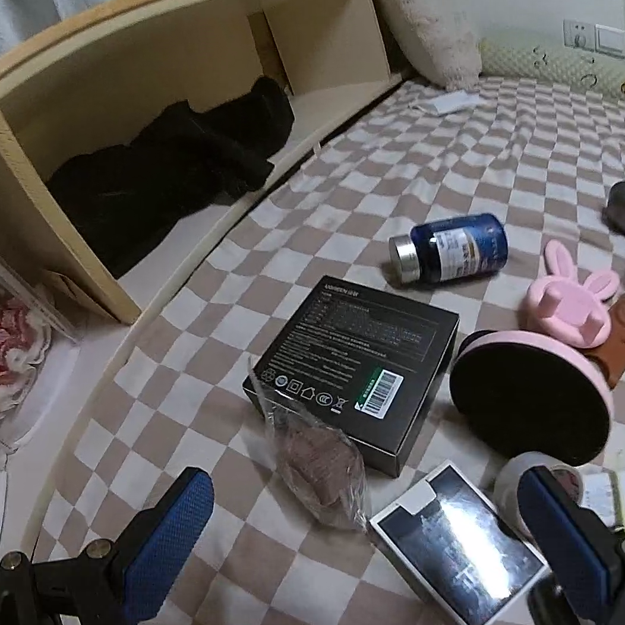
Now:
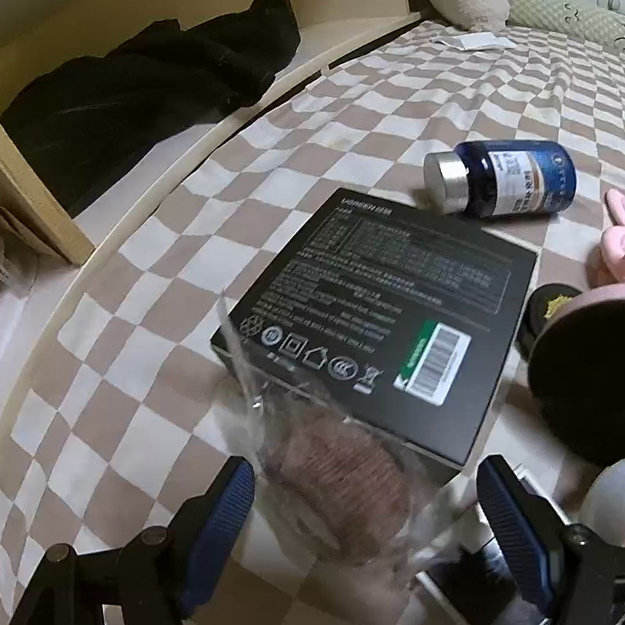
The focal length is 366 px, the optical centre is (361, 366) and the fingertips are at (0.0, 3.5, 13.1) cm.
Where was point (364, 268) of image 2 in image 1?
[338, 336]
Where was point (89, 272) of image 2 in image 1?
[138, 331]
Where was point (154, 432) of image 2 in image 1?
[199, 446]
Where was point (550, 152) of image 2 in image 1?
[484, 225]
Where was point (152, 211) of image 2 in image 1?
[184, 282]
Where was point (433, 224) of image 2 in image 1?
[386, 301]
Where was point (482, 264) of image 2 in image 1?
[416, 327]
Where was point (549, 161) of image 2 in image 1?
[482, 233]
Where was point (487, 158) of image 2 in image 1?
[432, 238]
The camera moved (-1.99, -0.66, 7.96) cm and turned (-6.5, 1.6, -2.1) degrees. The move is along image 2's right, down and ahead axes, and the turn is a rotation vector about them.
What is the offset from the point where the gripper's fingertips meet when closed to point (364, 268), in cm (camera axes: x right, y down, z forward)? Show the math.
Match in image 1: (338, 336)
Lens distortion: small
Without the rotation = (338, 336) rotated by (6.5, -1.6, 2.1) degrees = (329, 292)
Shift in x = 329 − 364 = -35 px
Pixels from centre = 329 − 361 = -32 px
Depth = (focal length × move right − pixels from centre × move ahead) / shift = (366 × (-1.99) − (-32) × 7.96) / (-35) = (-728.34 − (-254.72)) / (-35) = -473.62 / (-35) = 13.5 cm
Right of the camera = (x − centre x) × depth / focal length = (364 − 361) × 13.5 / 366 = 0.1 cm
Down from the camera = (y − centre y) × depth / focal length = (268 − 366) × 13.5 / 366 = -3.6 cm
From the fingertips = (right, down, depth) − fingertips = (0.1, -3.6, 13.5) − (0.0, 3.5, 13.1) = (0.1, -7.1, 0.4) cm
Is that point where the fingertips would close? no
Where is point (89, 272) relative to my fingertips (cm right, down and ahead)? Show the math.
Match in image 1: (138, 331)
Lens distortion: too large to triangulate
Depth ≈ 19.7 cm
Right of the camera ≈ -18.9 cm
Down from the camera ≈ -6.6 cm
From the fingertips = (right, down, depth) − fingertips = (-18.9, -6.6, 19.7) − (0.0, 3.5, 13.1) = (-18.9, -10.1, 6.6) cm
Is that point where the fingertips would close? no
